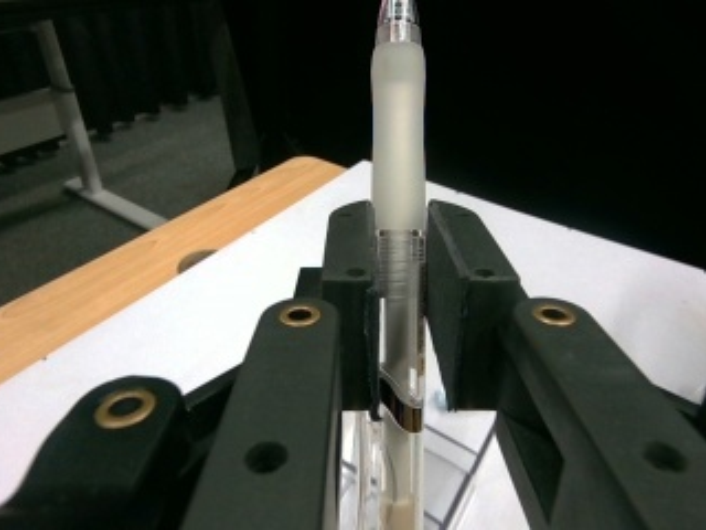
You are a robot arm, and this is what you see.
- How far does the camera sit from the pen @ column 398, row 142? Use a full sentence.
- From the look of it, the pen @ column 398, row 142 is 0.094 m from the camera.
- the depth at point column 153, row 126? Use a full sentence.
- Seen from the camera, point column 153, row 126 lies at a depth of 2.328 m.
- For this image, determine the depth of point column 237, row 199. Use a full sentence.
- The depth of point column 237, row 199 is 0.542 m.
